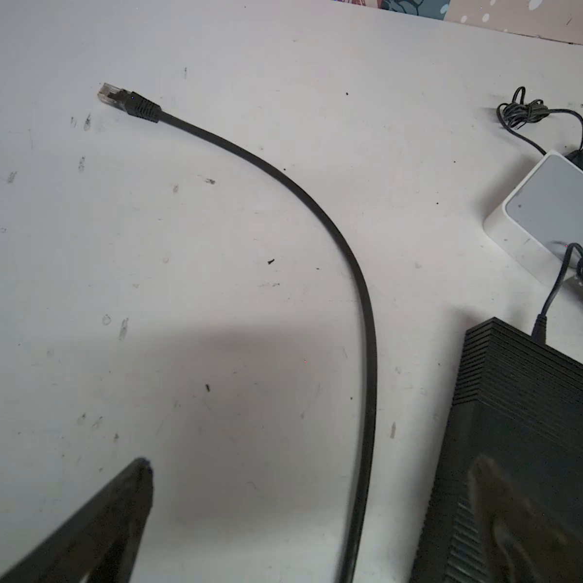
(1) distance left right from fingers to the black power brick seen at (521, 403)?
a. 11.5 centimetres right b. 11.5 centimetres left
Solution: a. 11.5 centimetres right
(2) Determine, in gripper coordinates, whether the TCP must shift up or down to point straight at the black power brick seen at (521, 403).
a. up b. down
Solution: b. down
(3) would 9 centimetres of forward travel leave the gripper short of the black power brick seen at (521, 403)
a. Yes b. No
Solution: b. No
